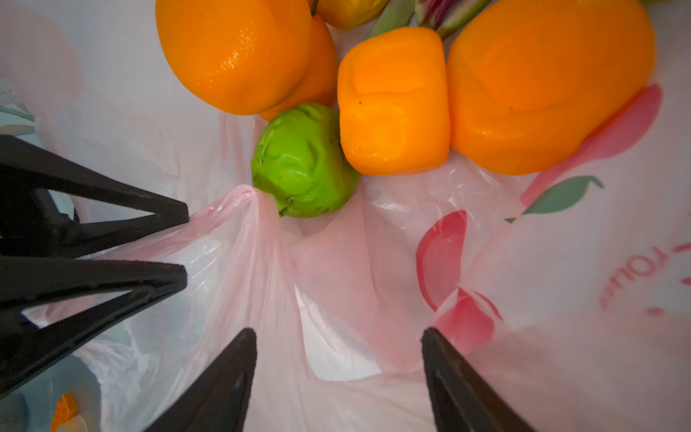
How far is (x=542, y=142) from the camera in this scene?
0.099 m

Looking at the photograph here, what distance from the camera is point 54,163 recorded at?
0.374ft

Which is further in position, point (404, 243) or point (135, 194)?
point (404, 243)

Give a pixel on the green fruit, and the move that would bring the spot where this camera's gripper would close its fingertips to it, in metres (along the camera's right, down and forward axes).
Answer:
(303, 161), offset (-0.017, -0.072, 0.037)

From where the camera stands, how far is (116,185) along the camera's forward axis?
126mm

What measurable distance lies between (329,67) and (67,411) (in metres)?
0.586

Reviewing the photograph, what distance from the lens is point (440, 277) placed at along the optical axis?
0.152 metres

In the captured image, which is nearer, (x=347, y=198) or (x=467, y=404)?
(x=467, y=404)

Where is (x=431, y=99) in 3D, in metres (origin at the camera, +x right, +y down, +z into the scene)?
(0.041, -0.042, 0.103)

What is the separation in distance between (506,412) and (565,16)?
13.2 centimetres

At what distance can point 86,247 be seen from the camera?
0.137m

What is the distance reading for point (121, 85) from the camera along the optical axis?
0.334m

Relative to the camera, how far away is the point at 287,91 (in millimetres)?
134

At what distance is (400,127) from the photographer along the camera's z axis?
0.347 feet

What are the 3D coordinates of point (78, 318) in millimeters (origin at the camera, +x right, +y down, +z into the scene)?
(-114, 47, 106)

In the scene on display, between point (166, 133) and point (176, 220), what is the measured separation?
0.195 metres

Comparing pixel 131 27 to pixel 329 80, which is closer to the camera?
pixel 329 80

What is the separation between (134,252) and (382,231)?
15.9cm
